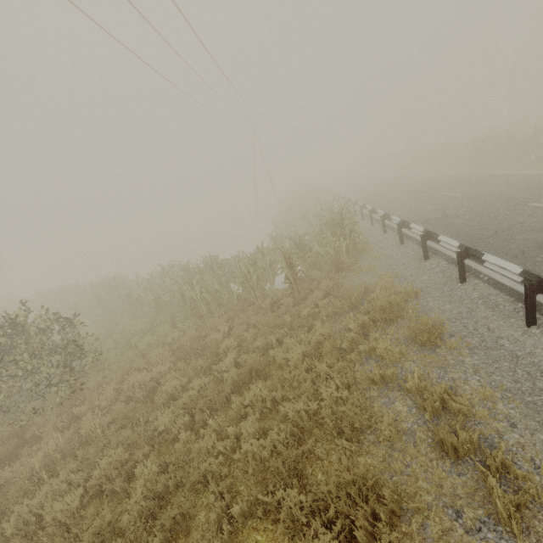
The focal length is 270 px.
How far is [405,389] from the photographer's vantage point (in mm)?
4516

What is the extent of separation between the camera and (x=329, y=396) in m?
4.66

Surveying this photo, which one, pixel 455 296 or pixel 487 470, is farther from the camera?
pixel 455 296

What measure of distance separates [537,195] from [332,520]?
12.6 metres

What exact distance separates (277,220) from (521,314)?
21435mm

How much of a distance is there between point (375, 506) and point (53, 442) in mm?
6565

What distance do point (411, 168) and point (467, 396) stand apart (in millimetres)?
31170

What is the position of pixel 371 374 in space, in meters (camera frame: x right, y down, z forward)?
(1.79, 1.85, 4.87)

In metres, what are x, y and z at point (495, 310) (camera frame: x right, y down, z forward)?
(4.62, 0.79, 5.59)

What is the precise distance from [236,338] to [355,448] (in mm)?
4471

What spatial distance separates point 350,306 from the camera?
734cm

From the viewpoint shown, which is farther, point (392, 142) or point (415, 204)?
point (392, 142)

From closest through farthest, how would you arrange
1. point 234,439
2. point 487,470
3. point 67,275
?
point 487,470 → point 234,439 → point 67,275

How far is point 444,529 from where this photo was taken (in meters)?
2.89

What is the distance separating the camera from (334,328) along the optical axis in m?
7.11

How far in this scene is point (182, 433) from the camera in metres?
5.13

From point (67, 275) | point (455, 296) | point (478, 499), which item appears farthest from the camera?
point (67, 275)

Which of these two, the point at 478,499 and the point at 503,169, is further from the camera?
the point at 503,169

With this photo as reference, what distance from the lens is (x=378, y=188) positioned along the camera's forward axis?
2355 cm

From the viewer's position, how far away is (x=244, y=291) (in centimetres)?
997

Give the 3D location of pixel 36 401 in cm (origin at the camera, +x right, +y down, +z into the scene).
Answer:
(-708, 393, 820)
